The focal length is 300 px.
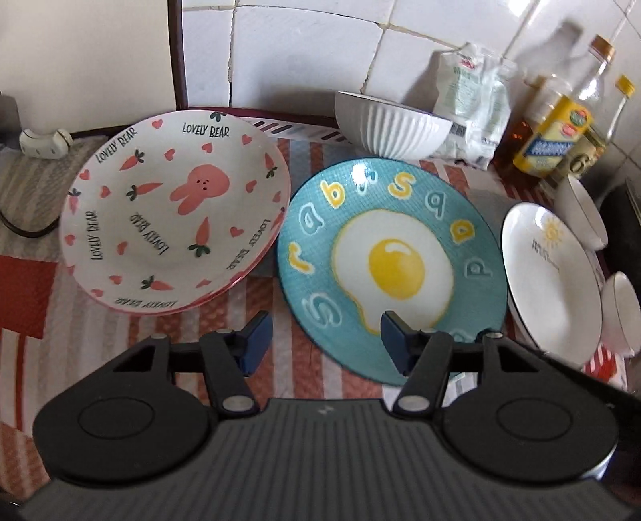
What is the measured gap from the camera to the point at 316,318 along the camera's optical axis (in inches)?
7.75

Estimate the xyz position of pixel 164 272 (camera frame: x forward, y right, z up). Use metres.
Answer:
(0.201, -0.119, -0.019)

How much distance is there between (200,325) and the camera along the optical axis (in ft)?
0.641

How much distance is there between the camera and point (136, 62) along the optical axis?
200 mm

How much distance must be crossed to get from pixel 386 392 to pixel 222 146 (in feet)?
0.833

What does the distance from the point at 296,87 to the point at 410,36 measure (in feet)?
0.458

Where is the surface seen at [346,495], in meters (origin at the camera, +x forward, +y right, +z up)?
(0.036, 0.004, -0.040)

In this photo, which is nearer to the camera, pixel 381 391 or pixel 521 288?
pixel 381 391

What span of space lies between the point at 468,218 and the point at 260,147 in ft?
0.677

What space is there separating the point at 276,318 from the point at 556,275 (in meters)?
0.337

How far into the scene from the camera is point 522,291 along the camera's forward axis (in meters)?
0.267

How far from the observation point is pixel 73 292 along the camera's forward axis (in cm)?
17.9

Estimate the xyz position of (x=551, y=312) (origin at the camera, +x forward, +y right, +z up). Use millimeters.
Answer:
(264, 264, -75)

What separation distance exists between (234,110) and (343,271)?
0.224 meters

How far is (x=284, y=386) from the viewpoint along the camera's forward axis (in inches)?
7.39

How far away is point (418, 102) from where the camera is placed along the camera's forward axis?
32.3 cm

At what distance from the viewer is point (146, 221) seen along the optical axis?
0.218 m

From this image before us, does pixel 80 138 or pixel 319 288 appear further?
pixel 80 138

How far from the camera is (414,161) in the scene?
324 mm

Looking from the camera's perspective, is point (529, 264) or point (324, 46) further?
point (529, 264)

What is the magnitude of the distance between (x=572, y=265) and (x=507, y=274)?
0.160 meters
